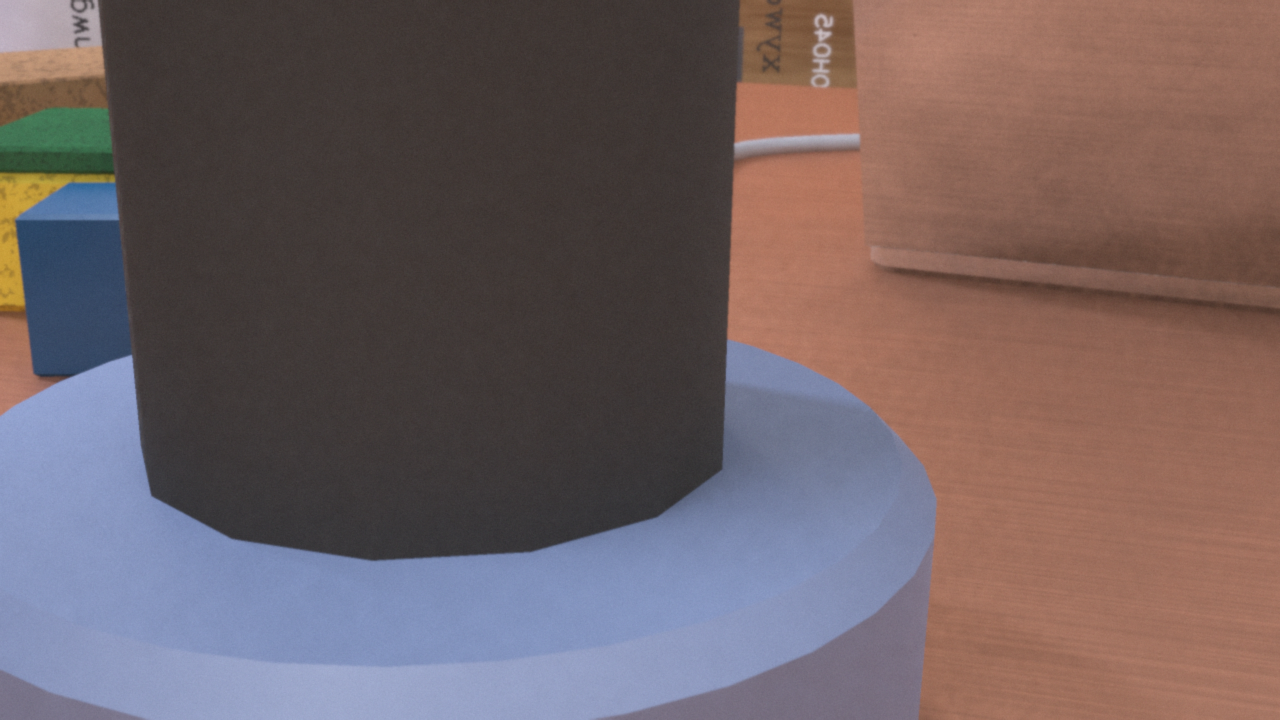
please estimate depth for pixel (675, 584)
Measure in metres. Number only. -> 0.128
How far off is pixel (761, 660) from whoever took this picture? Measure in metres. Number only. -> 0.122
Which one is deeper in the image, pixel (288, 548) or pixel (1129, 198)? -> pixel (1129, 198)
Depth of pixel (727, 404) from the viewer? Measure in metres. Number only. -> 0.173
